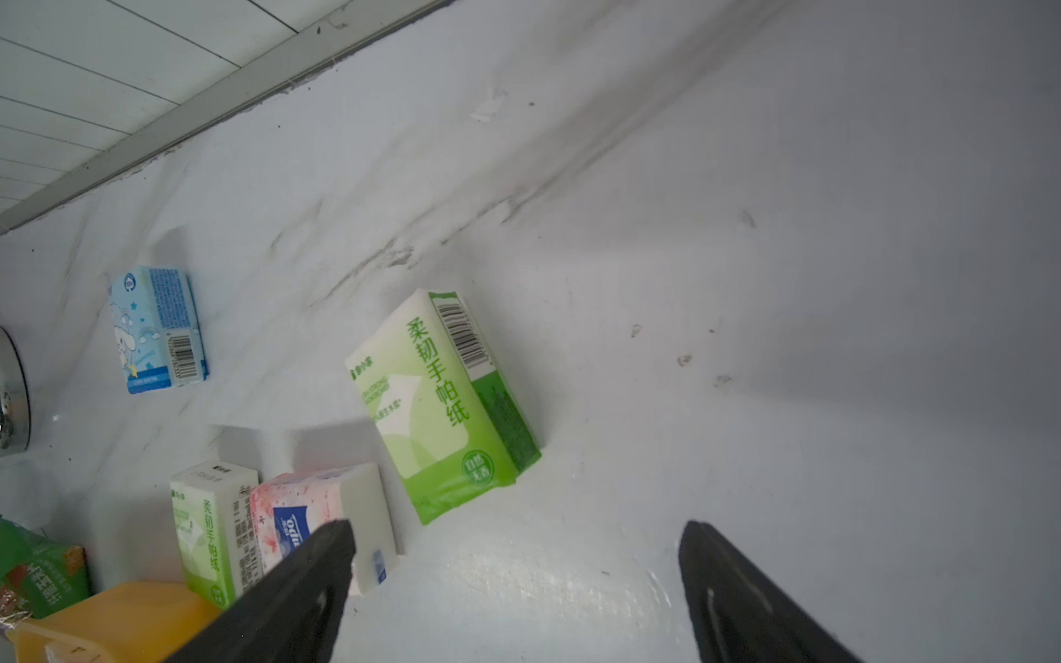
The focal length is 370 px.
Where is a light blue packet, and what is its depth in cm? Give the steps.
Location: (156, 330)
Edges: (145, 267), (168, 387)
Apparent size = sqrt((168 - 145)^2 + (387 - 267)^2) = 122 px
Actual size: about 7.2 cm
Depth = focal length * actual size / apparent size = 370 * 7.2 / 122 = 21.8 cm
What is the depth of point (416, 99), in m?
0.165
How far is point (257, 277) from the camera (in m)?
0.221
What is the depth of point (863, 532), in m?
0.110
